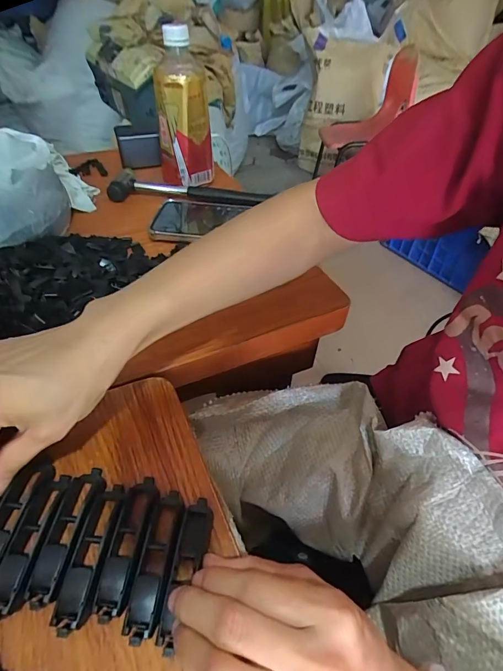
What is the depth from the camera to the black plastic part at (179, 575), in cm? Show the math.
Edge pixels: (203, 498), (166, 656)
Real size across the line of sight: about 9.2 cm
Size in pixels = sqrt((203 - 166)^2 + (656 - 498)^2) = 162 px
Focal length: about 380 px
Depth = focal length * real size / size in pixels = 380 * 9.2 / 162 = 21.6 cm
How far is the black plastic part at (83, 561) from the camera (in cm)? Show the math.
Edge pixels: (108, 489), (64, 636)
Real size across the line of sight: about 9.0 cm
Size in pixels = sqrt((108 - 64)^2 + (636 - 489)^2) = 153 px
Depth = focal length * real size / size in pixels = 380 * 9.0 / 153 = 22.4 cm
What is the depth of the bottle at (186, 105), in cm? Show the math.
Edge pixels: (173, 23), (190, 186)
Real size across the line of sight: about 22.5 cm
Size in pixels = sqrt((190 - 173)^2 + (186 - 23)^2) = 164 px
Depth = focal length * real size / size in pixels = 380 * 22.5 / 164 = 52.1 cm
